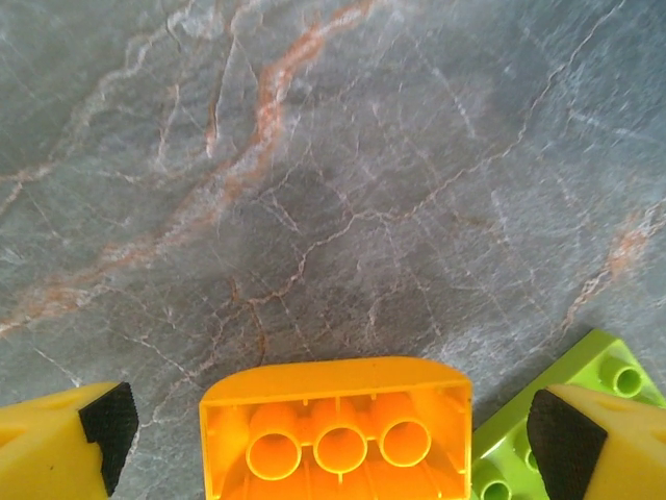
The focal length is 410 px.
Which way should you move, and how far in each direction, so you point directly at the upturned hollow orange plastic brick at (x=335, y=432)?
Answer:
Right 0.1 centimetres; down 1.1 centimetres.
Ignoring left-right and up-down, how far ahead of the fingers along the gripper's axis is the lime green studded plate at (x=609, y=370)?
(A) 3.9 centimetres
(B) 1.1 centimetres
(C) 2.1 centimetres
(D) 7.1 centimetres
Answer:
(C)
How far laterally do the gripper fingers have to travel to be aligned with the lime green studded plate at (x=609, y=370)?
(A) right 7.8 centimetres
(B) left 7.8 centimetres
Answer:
(A)
